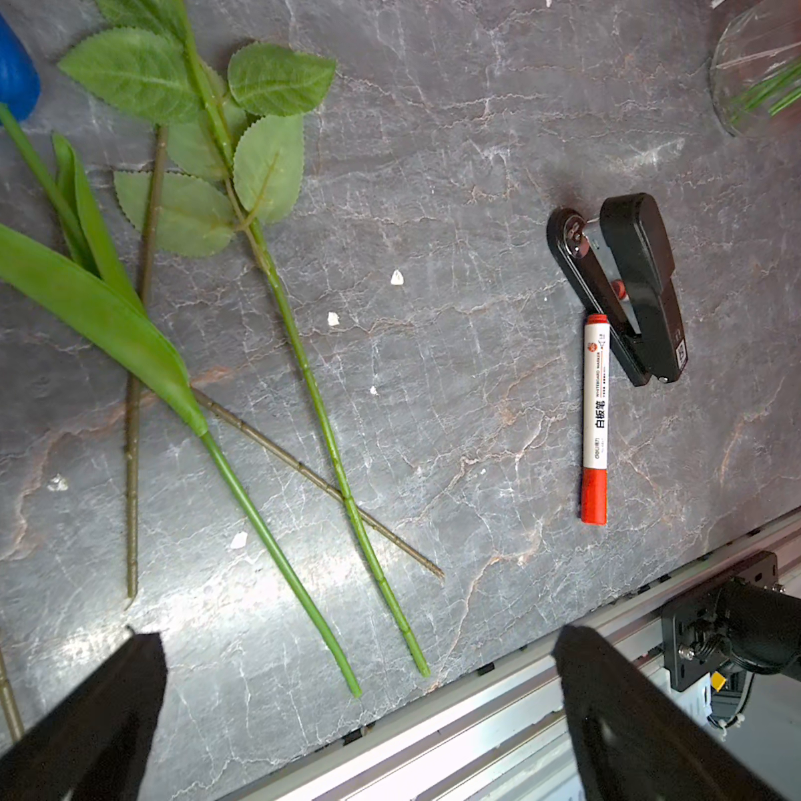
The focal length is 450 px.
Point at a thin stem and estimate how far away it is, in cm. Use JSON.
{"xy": [213, 448], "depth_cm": 20.8}
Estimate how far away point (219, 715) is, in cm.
21.4
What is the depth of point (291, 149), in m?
0.215
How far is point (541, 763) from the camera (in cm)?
31.6
